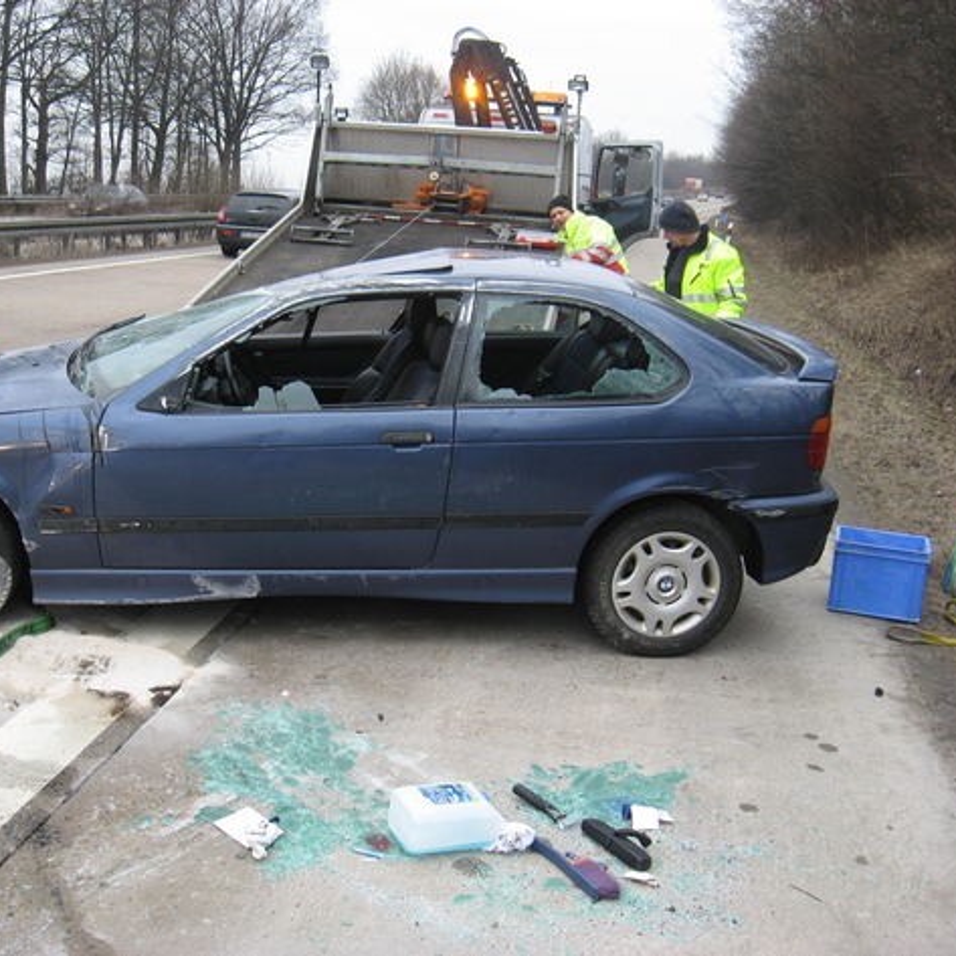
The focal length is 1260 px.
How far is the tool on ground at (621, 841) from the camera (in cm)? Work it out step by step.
Opposite edges: (584, 818), (651, 868)
Real span ≈ 24.1 cm
Apparent span = √((651 − 584)² + (868 − 818)²) = 84 px
Distance from the camera = focal length × real span ÷ apparent span = 1260 × 24.1 ÷ 84 = 361.5 cm
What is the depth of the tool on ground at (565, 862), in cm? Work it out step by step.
Opposite edges: (498, 835), (621, 894)
Real span ≈ 38.2 cm
Apparent span = √((621 − 498)² + (894 − 835)²) = 136 px
Distance from the camera = focal length × real span ÷ apparent span = 1260 × 38.2 ÷ 136 = 353.9 cm
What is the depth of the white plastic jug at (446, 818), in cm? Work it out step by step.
Opposite edges: (388, 828), (504, 818)
Real span ≈ 33.4 cm
Apparent span = √((504 − 388)² + (828 − 818)²) = 116 px
Distance from the camera = focal length × real span ÷ apparent span = 1260 × 33.4 ÷ 116 = 362.8 cm
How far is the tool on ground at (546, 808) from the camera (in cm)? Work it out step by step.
Opposite edges: (512, 786), (572, 826)
Real span ≈ 21.9 cm
Apparent span = √((572 − 512)² + (826 − 786)²) = 72 px
Distance from the camera = focal length × real span ÷ apparent span = 1260 × 21.9 ÷ 72 = 383.2 cm
